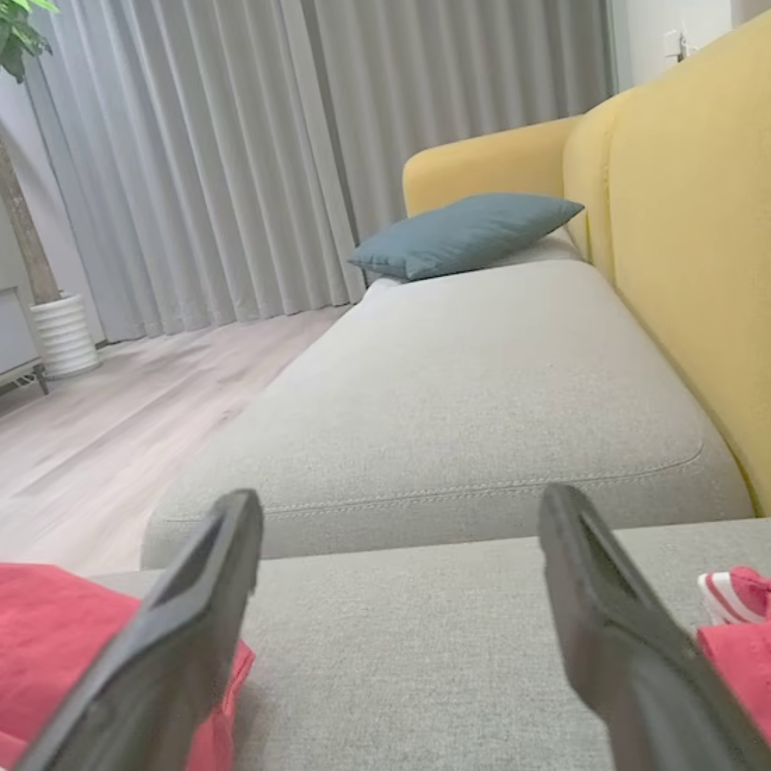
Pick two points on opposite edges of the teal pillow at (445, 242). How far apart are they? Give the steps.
Physical size: about 51.7 cm
Edges: (367, 270), (566, 200)
Size in pixels = sqrt((566 - 367)^2 + (270 - 200)^2) = 211 px
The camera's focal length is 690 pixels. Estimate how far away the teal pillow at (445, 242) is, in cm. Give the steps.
Depth = focal length * physical size / size in pixels = 690 * 51.7 / 211 = 169.1 cm
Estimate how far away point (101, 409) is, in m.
2.625
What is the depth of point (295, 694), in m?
0.300
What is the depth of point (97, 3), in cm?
341.2
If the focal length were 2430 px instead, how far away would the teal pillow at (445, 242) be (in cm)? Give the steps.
Depth = focal length * physical size / size in pixels = 2430 * 51.7 / 211 = 595.4 cm
